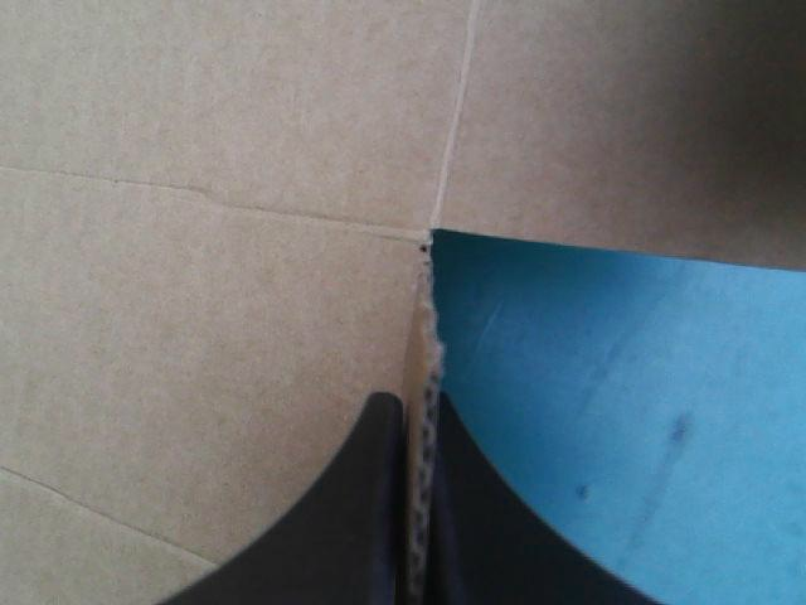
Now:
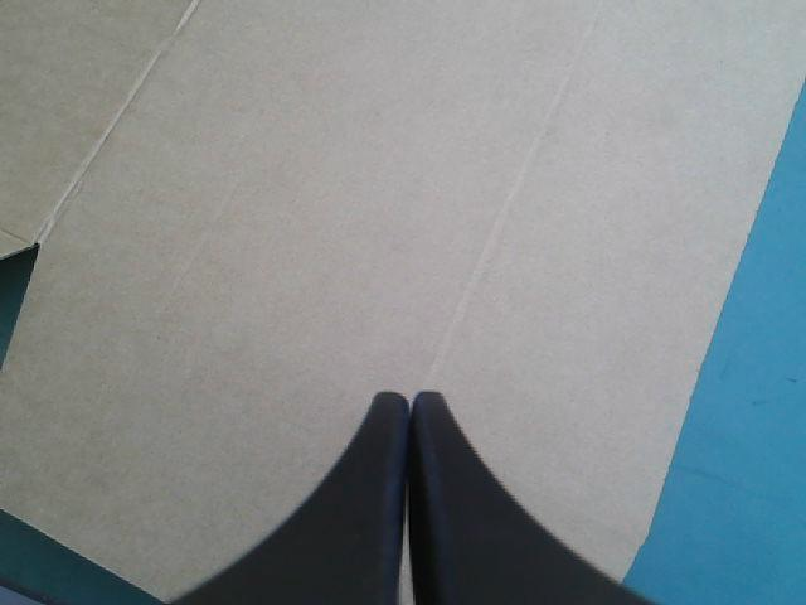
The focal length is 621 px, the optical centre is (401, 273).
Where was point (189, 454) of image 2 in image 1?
out of view
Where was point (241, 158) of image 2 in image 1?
out of view
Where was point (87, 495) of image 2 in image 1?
out of view
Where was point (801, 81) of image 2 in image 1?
out of view
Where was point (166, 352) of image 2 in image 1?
out of view
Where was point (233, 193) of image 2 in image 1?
out of view
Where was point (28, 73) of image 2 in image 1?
out of view
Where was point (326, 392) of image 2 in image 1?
out of view
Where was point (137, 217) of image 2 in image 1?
out of view
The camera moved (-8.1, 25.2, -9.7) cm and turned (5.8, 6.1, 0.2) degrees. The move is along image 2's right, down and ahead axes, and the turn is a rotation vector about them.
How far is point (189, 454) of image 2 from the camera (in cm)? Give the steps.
Match in image 1: out of view, so can't triangulate
Depth ≈ 25.9 cm
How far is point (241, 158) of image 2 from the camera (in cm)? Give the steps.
Match in image 1: out of view, so can't triangulate
Depth ≈ 29.2 cm
